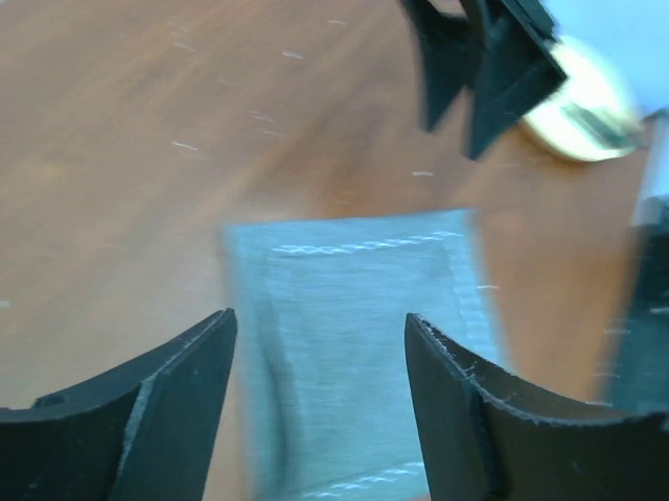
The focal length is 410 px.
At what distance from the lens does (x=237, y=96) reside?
404 mm

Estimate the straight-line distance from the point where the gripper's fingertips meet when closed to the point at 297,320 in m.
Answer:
0.203

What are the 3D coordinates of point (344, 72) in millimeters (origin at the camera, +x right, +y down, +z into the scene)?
(4, -207, 462)

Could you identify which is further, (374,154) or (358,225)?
(374,154)

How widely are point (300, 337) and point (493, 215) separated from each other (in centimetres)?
27.0

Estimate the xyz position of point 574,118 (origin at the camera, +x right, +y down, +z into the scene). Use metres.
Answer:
(0.324, -0.188, 0.560)

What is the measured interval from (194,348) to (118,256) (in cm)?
25.5

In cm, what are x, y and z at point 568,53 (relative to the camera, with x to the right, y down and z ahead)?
(33.9, -30.0, 60.2)

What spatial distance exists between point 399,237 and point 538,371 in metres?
0.202

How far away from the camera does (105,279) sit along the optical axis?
310mm

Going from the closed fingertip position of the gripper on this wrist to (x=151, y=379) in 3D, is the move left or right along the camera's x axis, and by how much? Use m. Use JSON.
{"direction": "left", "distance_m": 0.031}

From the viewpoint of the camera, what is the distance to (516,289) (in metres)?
0.445

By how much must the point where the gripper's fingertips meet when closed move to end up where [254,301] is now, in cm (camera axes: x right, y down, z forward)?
(-6.4, 1.5, 19.2)

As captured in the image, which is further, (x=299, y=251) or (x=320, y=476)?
(x=299, y=251)

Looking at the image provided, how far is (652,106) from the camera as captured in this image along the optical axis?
66.5 centimetres

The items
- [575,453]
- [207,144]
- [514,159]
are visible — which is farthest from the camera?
[514,159]

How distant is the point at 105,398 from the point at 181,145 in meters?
0.335

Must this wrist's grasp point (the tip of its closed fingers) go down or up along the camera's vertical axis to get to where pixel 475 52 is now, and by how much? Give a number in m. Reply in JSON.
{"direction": "up", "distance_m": 0.154}

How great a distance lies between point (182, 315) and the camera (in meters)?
0.320

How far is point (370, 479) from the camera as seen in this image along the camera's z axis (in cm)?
32.1

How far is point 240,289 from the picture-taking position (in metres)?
0.340

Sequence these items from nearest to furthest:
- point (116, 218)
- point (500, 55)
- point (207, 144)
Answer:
point (500, 55)
point (116, 218)
point (207, 144)

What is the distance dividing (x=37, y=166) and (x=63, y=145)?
2.6 centimetres

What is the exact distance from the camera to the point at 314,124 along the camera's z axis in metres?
0.424

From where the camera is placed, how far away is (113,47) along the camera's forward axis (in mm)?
375
